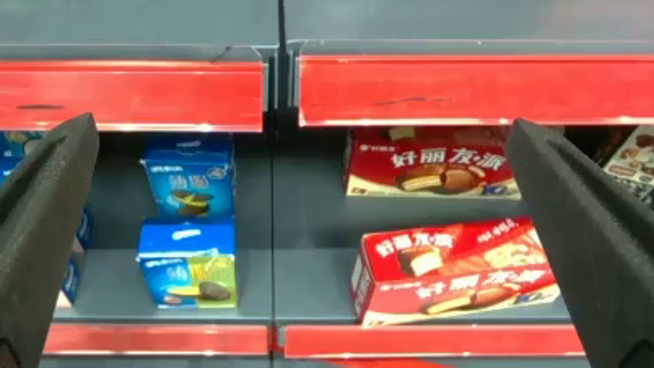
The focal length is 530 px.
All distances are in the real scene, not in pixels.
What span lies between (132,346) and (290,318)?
17.3 cm

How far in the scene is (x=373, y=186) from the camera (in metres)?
0.680

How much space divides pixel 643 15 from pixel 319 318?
41.3 centimetres

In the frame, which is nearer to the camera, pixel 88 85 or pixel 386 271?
pixel 88 85

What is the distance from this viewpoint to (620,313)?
0.090 metres

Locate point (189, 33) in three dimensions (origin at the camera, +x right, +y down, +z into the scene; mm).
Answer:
(-74, -80, 274)

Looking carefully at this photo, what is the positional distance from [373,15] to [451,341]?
0.429 metres

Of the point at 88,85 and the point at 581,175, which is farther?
the point at 88,85

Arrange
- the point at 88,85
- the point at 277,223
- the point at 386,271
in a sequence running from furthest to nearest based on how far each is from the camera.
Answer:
the point at 277,223
the point at 386,271
the point at 88,85

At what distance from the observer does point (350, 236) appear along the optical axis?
2.145ft

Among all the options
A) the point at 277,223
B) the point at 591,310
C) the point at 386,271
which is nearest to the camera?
the point at 591,310

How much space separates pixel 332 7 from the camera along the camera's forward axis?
0.974 feet

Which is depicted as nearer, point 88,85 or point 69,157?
point 69,157

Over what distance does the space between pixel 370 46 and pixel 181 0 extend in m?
0.109

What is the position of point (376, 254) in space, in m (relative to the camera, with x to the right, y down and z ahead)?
(0.046, 0.069, 0.537)

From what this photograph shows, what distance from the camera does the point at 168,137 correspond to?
56.0cm

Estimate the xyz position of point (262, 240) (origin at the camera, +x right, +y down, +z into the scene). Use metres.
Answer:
(-0.079, 0.067, 0.640)

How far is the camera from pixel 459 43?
0.959 ft

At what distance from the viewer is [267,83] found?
10.99 inches

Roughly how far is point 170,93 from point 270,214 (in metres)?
0.397

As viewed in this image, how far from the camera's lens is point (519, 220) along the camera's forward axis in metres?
0.583

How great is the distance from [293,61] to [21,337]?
0.720 ft

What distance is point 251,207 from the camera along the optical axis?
2.174ft
